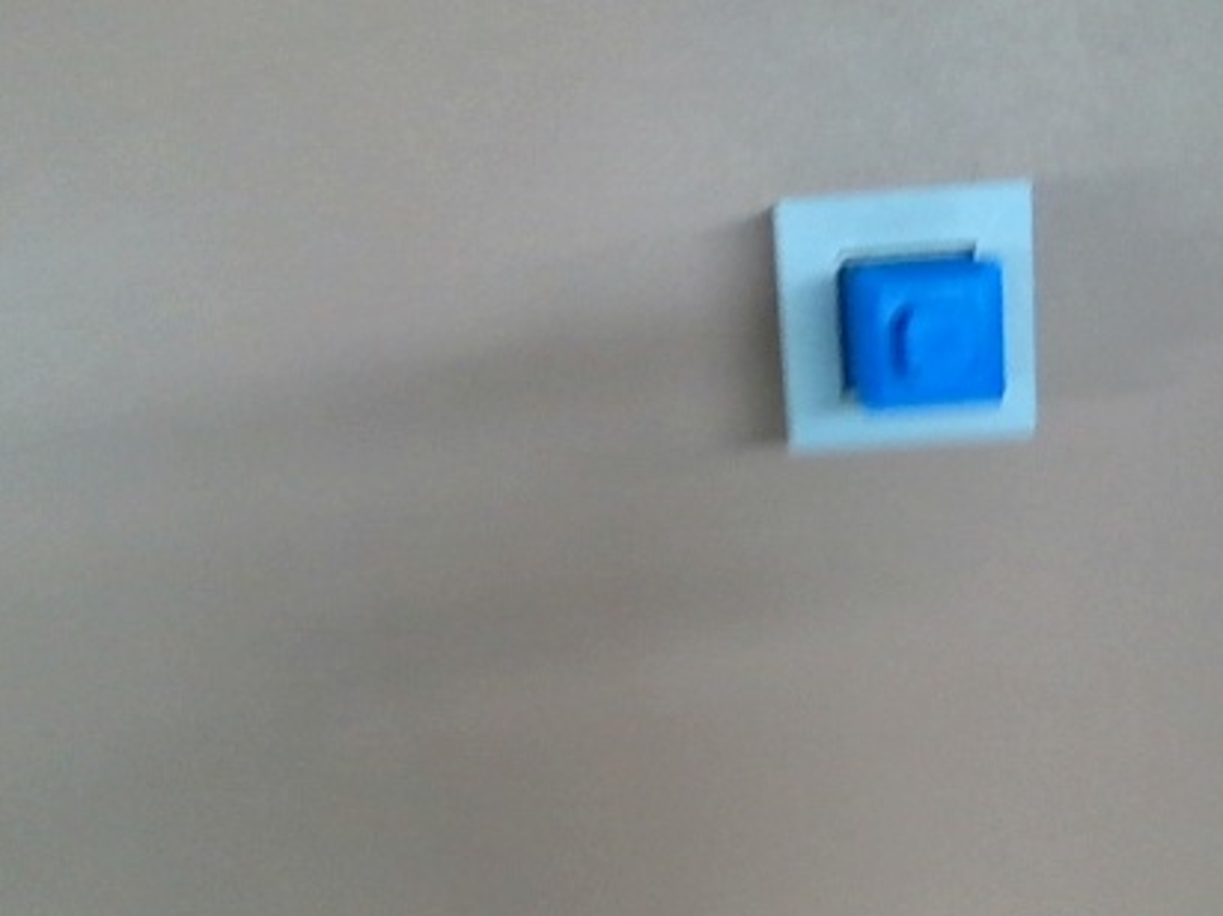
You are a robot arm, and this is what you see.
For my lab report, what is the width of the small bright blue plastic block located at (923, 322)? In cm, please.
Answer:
Around 5.6 cm, I'd say.
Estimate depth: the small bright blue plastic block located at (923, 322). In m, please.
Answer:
It's 0.393 m away.
